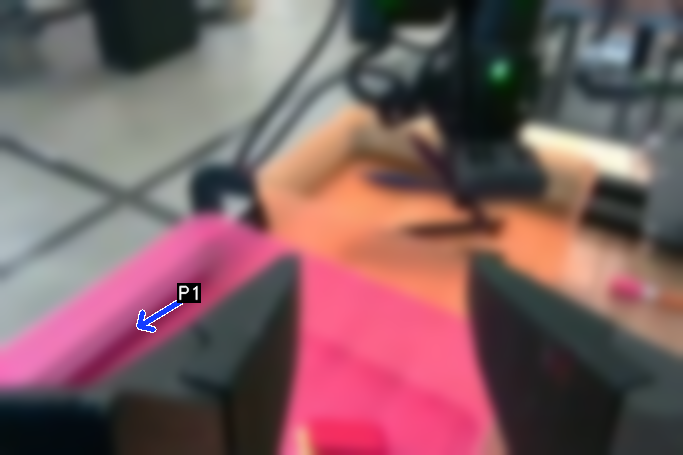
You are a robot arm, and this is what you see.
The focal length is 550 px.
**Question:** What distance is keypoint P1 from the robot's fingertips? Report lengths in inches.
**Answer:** Something like 13.4 in.

